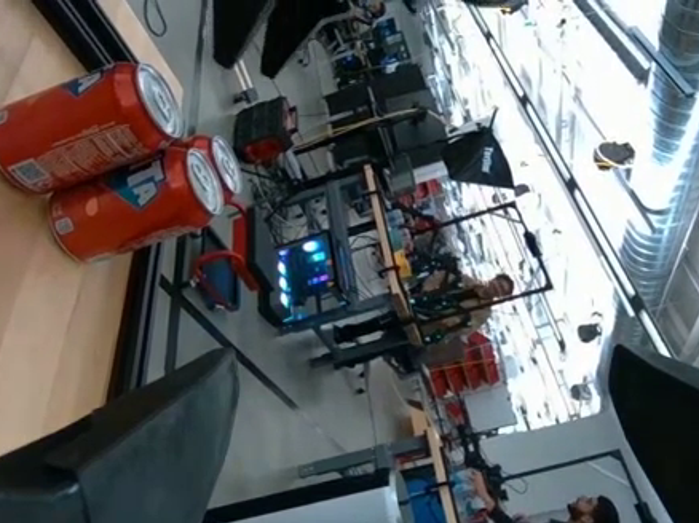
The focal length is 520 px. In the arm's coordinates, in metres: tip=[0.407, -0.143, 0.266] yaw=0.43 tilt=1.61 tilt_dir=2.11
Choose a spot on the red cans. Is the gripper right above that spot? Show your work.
Red cans: pixel (101, 152)
Going straight down, the gripper lands: left of the picture
Offset right in the picture ≈ -0.106 m (measured parallel to the ground, though from here the point appears right of the landing spot)
Offset up in the picture ≈ 0.279 m
Picture right, in the arm's axes = (cos(yaw), sin(yaw)) = (cos(0.43), sin(0.43)) = (0.909, 0.417)
Picture up, in the arm's axes = (-sin(yaw), cos(yaw)) = (-0.417, 0.909)
Move = offset right × picture right + offset up × picture up = -0.106 × (0.909, 0.417) + 0.279 × (-0.417, 0.909) = (-0.213, 0.209) m
New position = tip + move = (0.407, -0.143) + (-0.213, 0.209) = (0.194, 0.066) m
Distance to move = √((-0.213)² + 0.209²) = 0.298 m
Lined up (within 0.02 m)? 0.298 ≥ 0.02, so no
